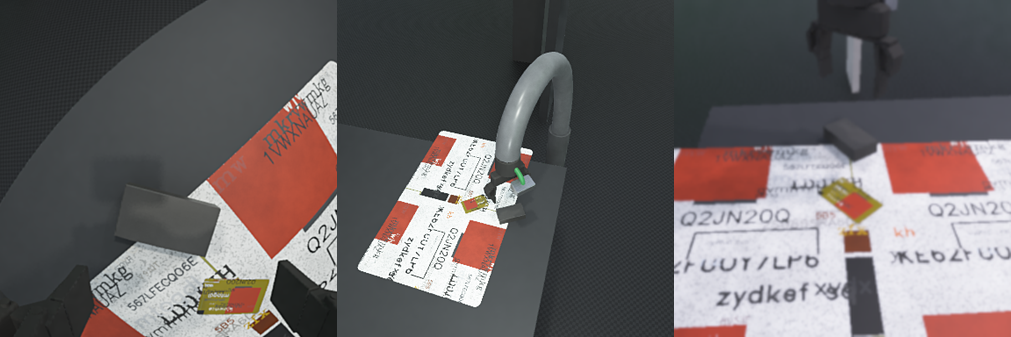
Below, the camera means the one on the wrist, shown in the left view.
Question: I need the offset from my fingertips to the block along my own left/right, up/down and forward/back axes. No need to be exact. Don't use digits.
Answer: eight millimetres left, ten millimetres up, ninety-five millimetres forward

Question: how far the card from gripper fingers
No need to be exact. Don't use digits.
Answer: one hundred sixty-eight millimetres

